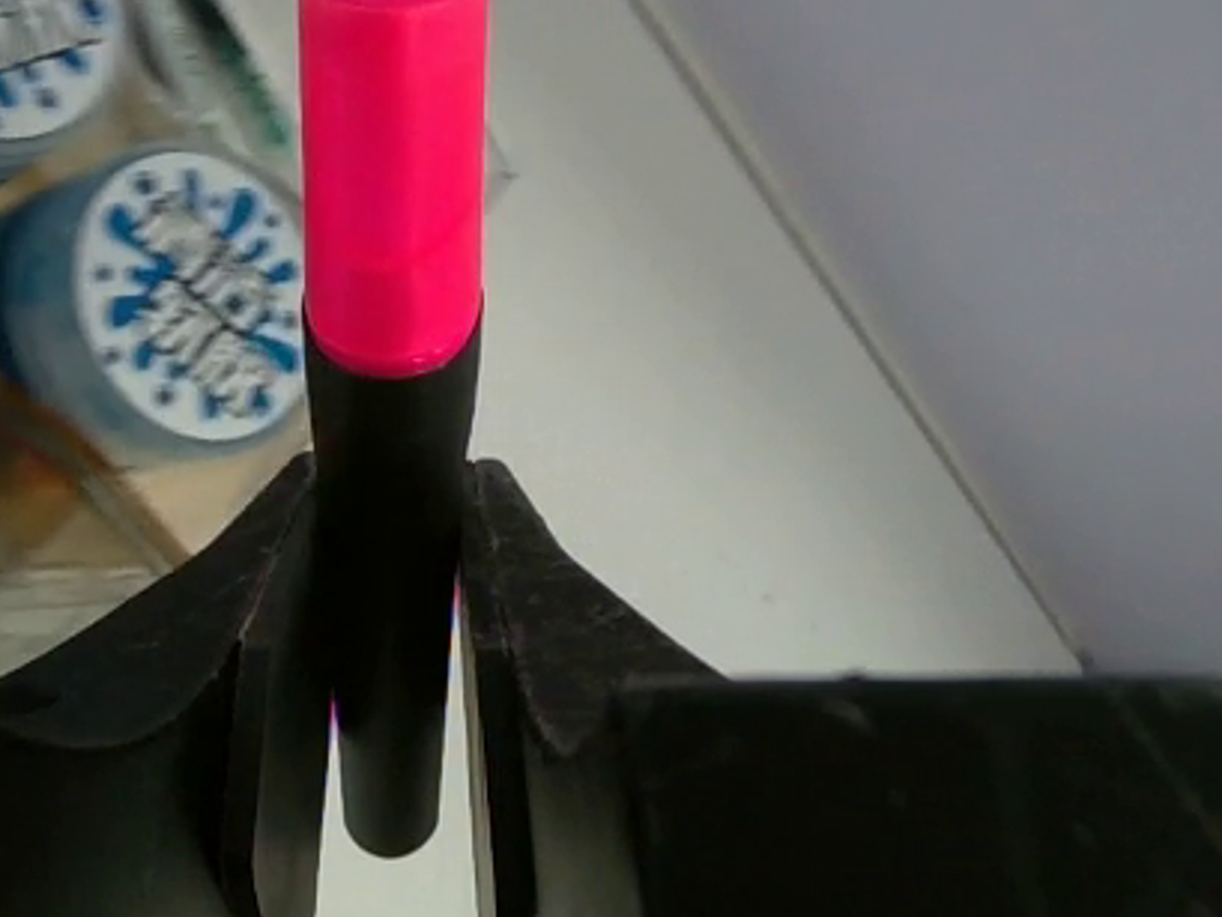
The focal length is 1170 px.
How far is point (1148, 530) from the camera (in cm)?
78.1
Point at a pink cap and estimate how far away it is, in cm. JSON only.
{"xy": [392, 4], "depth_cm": 8.5}
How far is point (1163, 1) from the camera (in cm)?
50.1
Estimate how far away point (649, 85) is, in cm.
53.5
